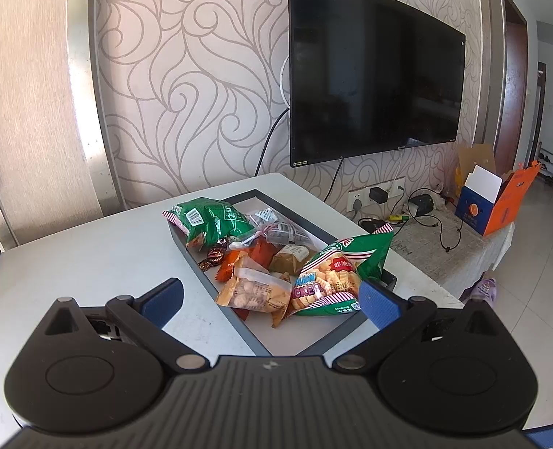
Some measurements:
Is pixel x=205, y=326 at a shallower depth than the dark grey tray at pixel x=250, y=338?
No.

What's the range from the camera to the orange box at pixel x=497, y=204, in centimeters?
92.0 cm.

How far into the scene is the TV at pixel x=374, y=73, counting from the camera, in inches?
27.0 in.

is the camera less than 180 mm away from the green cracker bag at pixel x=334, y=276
No.

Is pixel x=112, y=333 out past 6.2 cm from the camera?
Yes.

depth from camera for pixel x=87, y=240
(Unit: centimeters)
43.6 cm.

